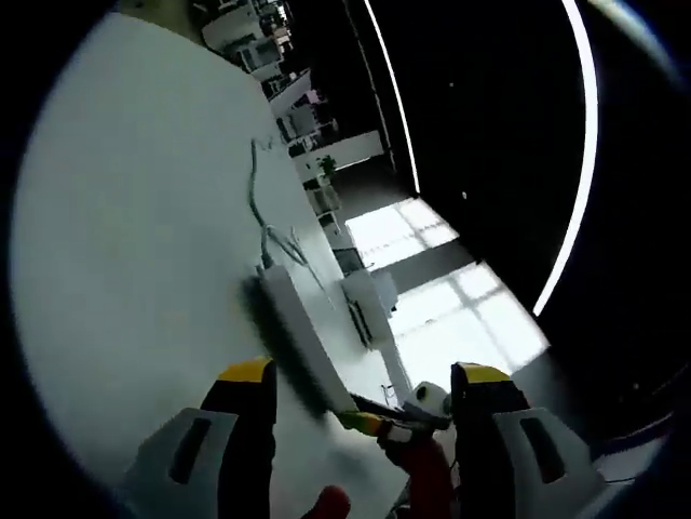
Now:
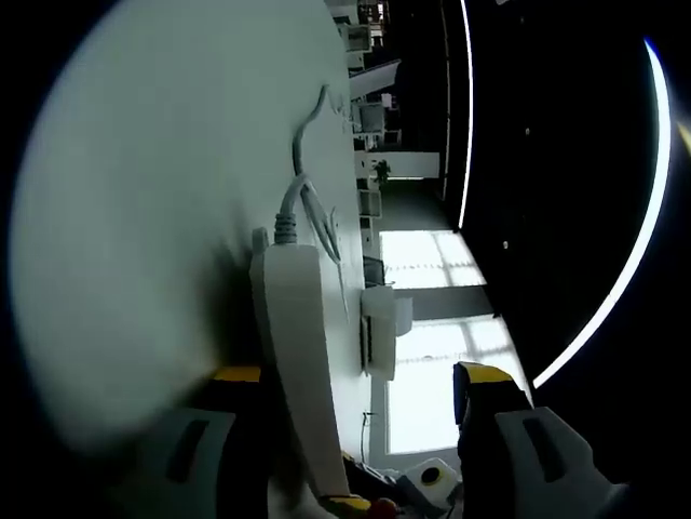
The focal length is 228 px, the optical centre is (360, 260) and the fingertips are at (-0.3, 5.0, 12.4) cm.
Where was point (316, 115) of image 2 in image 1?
[257, 171]
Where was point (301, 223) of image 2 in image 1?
[274, 250]
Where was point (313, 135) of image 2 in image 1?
[260, 185]
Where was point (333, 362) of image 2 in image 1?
[334, 357]
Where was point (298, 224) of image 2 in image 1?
[272, 253]
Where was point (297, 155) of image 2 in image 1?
[256, 210]
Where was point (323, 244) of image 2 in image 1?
[292, 258]
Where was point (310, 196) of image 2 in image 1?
[272, 230]
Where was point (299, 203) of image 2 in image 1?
[268, 240]
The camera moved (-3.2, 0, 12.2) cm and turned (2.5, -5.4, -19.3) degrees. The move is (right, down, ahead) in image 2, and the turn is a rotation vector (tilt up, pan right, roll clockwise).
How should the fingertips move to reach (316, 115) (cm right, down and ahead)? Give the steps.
In image 1: (257, 171)
Lens distortion: too large to triangulate
Estimated depth ~ 24.1 cm
Right of the camera ~ -5.5 cm
Down from the camera ~ -18.3 cm
Offset = (right, down, depth) - fingertips = (-5.5, -18.3, 24.1) - (-0.3, 5.0, 12.4) = (-5.2, -23.3, 11.7) cm
Would closing now pinch that exact spot? no
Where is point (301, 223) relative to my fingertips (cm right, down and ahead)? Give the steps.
In image 1: (274, 250)
Lens distortion: too large to triangulate
Estimated depth ~ 21.9 cm
Right of the camera ~ -5.8 cm
Down from the camera ~ -3.7 cm
Offset = (right, down, depth) - fingertips = (-5.8, -3.7, 21.9) - (-0.3, 5.0, 12.4) = (-5.5, -8.7, 9.5) cm
Would closing now pinch that exact spot? no
